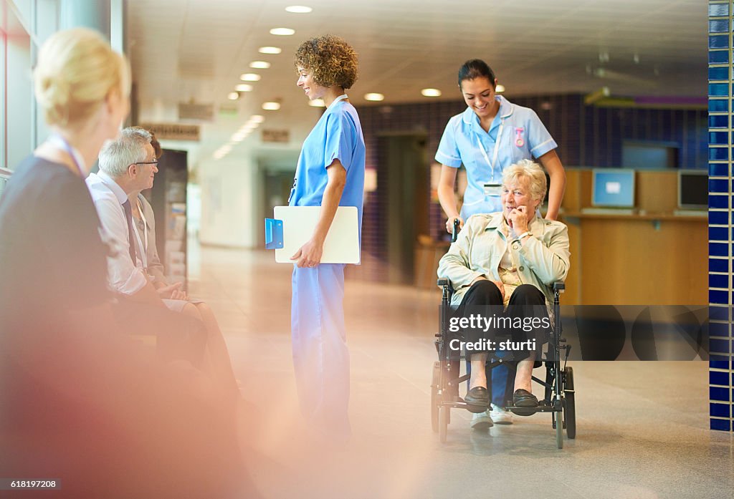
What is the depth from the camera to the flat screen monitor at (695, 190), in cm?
1543.7
